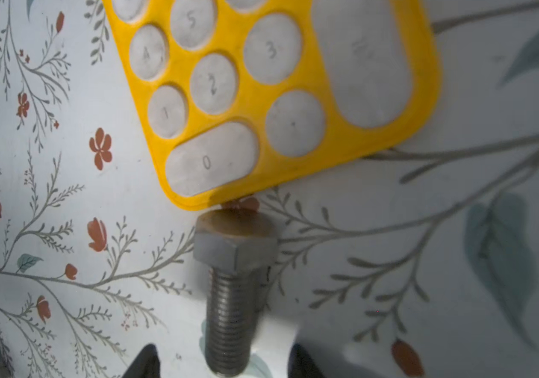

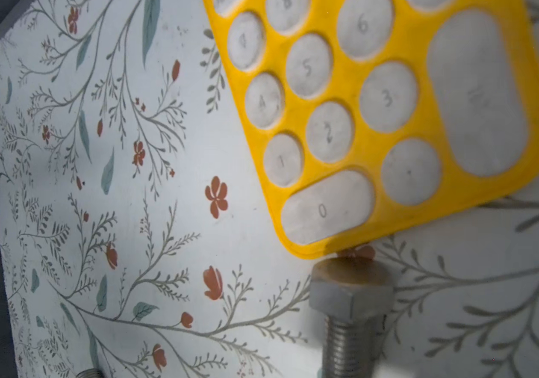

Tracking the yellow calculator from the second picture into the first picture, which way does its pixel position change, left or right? left
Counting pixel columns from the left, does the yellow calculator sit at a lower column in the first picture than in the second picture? yes
